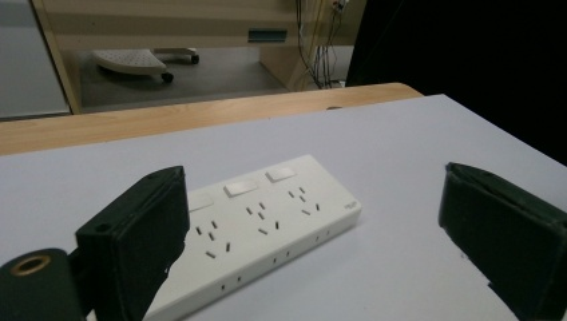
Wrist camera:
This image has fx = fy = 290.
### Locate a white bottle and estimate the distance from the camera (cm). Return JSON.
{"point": null, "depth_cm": null}

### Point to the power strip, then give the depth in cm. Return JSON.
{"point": [268, 228], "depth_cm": 23.5}

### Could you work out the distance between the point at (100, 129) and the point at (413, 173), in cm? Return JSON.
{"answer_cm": 40.0}

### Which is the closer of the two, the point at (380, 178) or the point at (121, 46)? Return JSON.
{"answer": "point at (380, 178)"}

